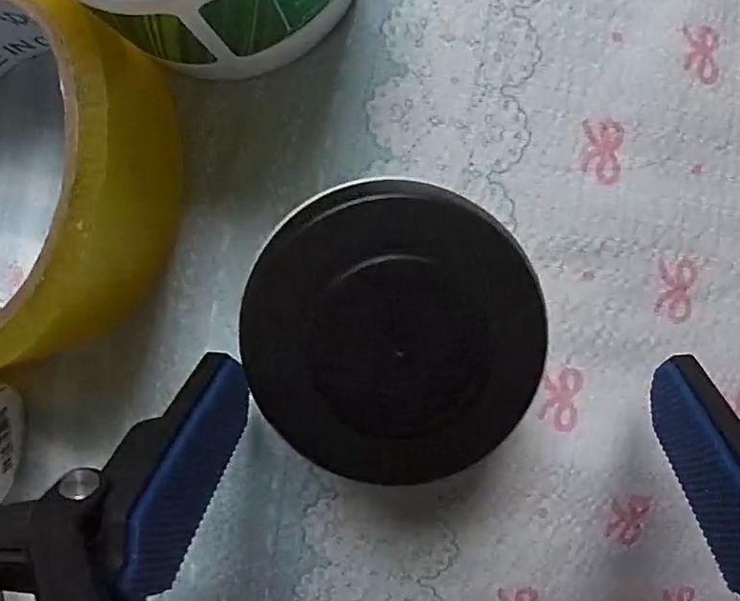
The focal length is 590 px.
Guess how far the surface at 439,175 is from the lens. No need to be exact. Close to 5 inches.
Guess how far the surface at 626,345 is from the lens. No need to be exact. Close to 5 inches.
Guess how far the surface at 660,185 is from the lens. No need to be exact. Close to 5 inches.
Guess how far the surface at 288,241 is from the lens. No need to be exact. Close to 4 inches.
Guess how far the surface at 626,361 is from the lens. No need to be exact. Close to 5 inches.
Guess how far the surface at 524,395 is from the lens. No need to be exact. Close to 4 inches.
